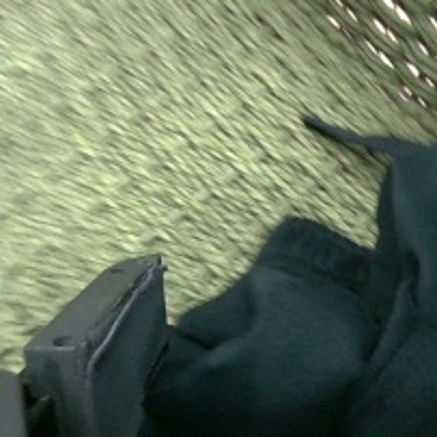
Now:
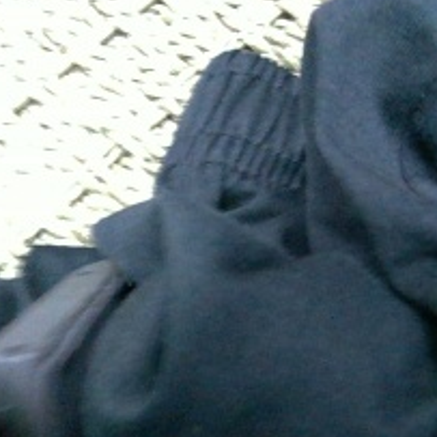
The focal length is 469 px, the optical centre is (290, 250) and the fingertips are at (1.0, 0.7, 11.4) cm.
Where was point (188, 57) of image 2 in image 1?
[256, 213]
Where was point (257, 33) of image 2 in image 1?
[301, 199]
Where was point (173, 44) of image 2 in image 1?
[248, 204]
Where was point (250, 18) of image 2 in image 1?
[297, 189]
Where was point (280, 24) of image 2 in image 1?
[321, 191]
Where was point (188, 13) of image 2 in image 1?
[258, 185]
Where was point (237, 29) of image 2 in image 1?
[289, 196]
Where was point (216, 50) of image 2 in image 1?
[276, 210]
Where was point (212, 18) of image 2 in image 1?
[273, 189]
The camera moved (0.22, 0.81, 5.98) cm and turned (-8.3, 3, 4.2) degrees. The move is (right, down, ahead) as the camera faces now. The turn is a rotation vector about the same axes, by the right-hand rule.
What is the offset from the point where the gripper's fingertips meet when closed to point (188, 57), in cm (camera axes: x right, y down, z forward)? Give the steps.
In image 1: (256, 213)
Lens distortion: small
Corrected for the turn = (256, 213) rotated by (8.3, -3, -4.2) degrees = (225, 147)
Disparity in y = 147 - 57 = 90 px
Pixels from centre = 147 - 250 = -103 px
Depth = (focal length * move down - pixels from centre * move ahead) / disparity = (469 * 0.81 - (-103) * 5.98) / 90 = (379.89 - (-615.94)) / 90 = 995.83 / 90 = 11.1 cm
Right of the camera = (x - centre x) * depth / focal length = (188 - 290) * 11.1 / 469 = -2.4 cm
Down from the camera = (y - centre y) * depth / focal length = (57 - 250) * 11.1 / 469 = -4.6 cm
From the fingertips = (right, down, depth) - fingertips = (-2.4, -4.6, 11.1) - (1.0, 0.7, 11.4) = (-3.4, -5.3, -0.3) cm
Would the fingertips close on that exact spot? no
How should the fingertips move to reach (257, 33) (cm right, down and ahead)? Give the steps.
In image 1: (301, 199)
Lens distortion: small
Corrected for the turn = (301, 199) rotated by (8.3, -3, -4.2) degrees = (270, 129)
Disparity in y = 129 - 33 = 96 px
Pixels from centre = 129 - 250 = -121 px
Depth = (focal length * move down - pixels from centre * move ahead) / disparity = (469 * 0.81 - (-121) * 5.98) / 96 = (379.89 - (-723.58)) / 96 = 1103.47 / 96 = 11.5 cm
Right of the camera = (x - centre x) * depth / focal length = (257 - 290) * 11.5 / 469 = -0.8 cm
Down from the camera = (y - centre y) * depth / focal length = (33 - 250) * 11.5 / 469 = -5.3 cm
From the fingertips = (right, down, depth) - fingertips = (-0.8, -5.3, 11.5) - (1.0, 0.7, 11.4) = (-1.8, -6.0, 0.1) cm
Would the fingertips close on that exact spot? no
